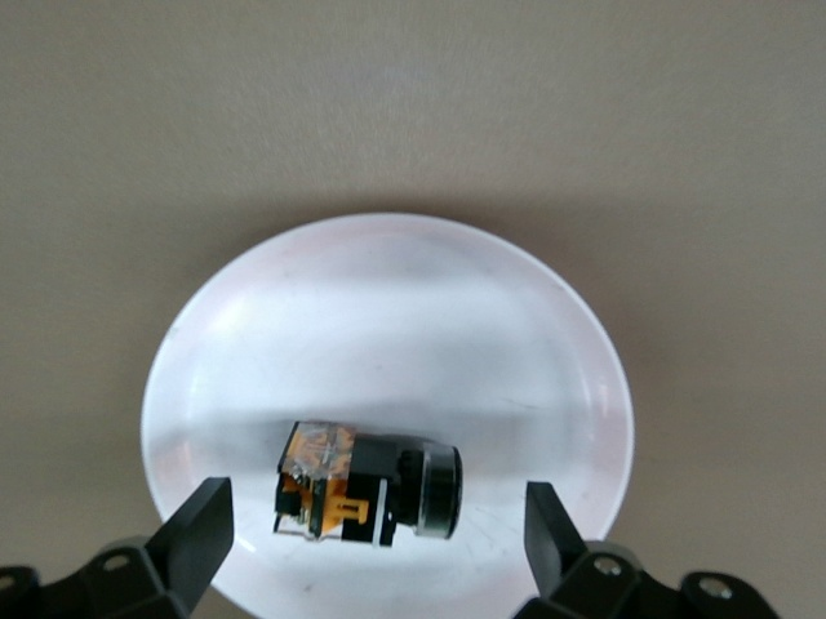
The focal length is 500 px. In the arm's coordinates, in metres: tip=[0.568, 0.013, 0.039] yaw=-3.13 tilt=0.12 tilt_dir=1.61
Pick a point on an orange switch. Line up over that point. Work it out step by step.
Orange switch: pixel (368, 490)
Where the gripper would land: (385, 472)
Gap right in the picture ≈ -0.005 m
Gap up in the picture ≈ -0.006 m
Picture right, in the arm's axes = (cos(yaw), sin(yaw)) = (cos(-3.13), sin(-3.13)) = (-1.000, -0.012)
Picture up, in the arm's axes = (-sin(yaw), cos(yaw)) = (0.012, -1.000)
Move = gap right · picture right + gap up · picture up = -0.005 · (-1.000, -0.012) + (-0.006) · (0.012, -1.000) = (0.005, 0.006) m
Goal = tip + move = (0.568, 0.013) + (0.005, 0.006) = (0.573, 0.019) m
Length of the move = √(0.005² + 0.006²) = 0.008 m
Lined up before moving (within 0.02 m)? 0.008 < 0.02, so yes
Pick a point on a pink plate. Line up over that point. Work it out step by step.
Pink plate: pixel (387, 310)
Where the gripper would land: (385, 472)
Gap right in the picture ≈ 0.002 m
Gap up in the picture ≈ 0.052 m
Picture right, in the arm's axes = (cos(yaw), sin(yaw)) = (cos(-3.13), sin(-3.13)) = (-1.000, -0.012)
Picture up, in the arm's axes = (-sin(yaw), cos(yaw)) = (0.012, -1.000)
Move = gap right · picture right + gap up · picture up = 0.002 · (-1.000, -0.012) + 0.052 · (0.012, -1.000) = (-0.001, -0.052) m
Goal = tip + move = (0.568, 0.013) + (-0.001, -0.052) = (0.567, -0.039) m
Length of the move = √((-0.001)² + (-0.052)²) = 0.052 m
Lined up before moving (within 0.02 m)? 0.052 ≥ 0.02, so no
